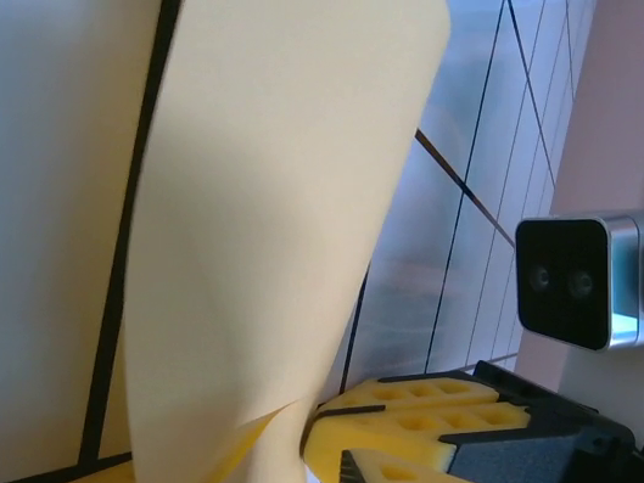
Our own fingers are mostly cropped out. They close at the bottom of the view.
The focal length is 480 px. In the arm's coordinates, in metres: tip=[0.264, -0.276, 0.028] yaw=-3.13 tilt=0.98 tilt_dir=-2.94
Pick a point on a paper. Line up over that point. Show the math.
Paper: at (266, 243)
Where the gripper would land: (242, 457)
Gap right in the picture ≈ 0.012 m
Gap up in the picture ≈ 0.041 m
Picture right, in the arm's axes = (cos(yaw), sin(yaw)) = (cos(-3.13), sin(-3.13)) = (-1.000, -0.012)
Picture up, in the arm's axes = (-sin(yaw), cos(yaw)) = (0.012, -1.000)
Move = gap right × picture right + gap up × picture up = 0.012 × (-1.000, -0.012) + 0.041 × (0.012, -1.000) = (-0.012, -0.041) m
Target = tip + move = (0.264, -0.276) + (-0.012, -0.041) = (0.252, -0.317) m
Distance to move = √((-0.012)² + (-0.041)²) = 0.043 m
Lined up to begin with (within 0.02 m)? 0.043 ≥ 0.02, so no
